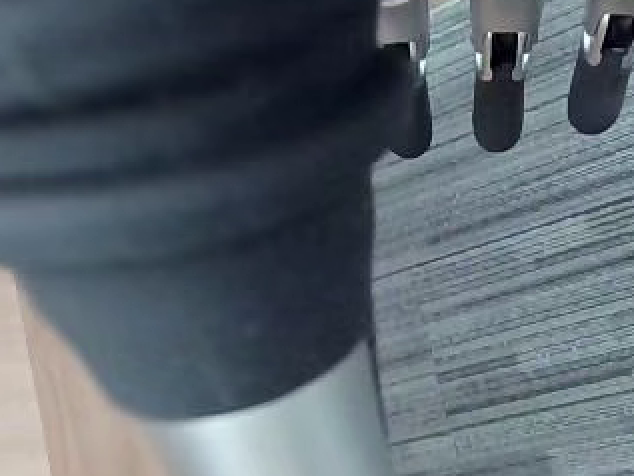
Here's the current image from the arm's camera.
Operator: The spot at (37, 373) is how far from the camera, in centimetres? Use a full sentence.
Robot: Looking through the camera, the spot at (37, 373) is about 77.0 centimeters away.
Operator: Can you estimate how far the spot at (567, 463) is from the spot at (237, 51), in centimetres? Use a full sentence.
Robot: The actual distance between the spot at (237, 51) and the spot at (567, 463) is close to 59.0 centimeters.
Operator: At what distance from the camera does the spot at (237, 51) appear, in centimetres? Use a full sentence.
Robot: The spot at (237, 51) appears at a camera distance of 4.4 centimeters.
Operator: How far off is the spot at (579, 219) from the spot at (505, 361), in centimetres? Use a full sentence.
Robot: The distance from the spot at (505, 361) to the spot at (579, 219) is 15.6 centimeters.
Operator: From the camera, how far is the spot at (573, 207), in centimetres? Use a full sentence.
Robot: The spot at (573, 207) is at a depth of 55.3 centimeters.
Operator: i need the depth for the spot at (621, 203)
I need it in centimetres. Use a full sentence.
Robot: Looking through the camera, the spot at (621, 203) is about 53.1 centimeters away.
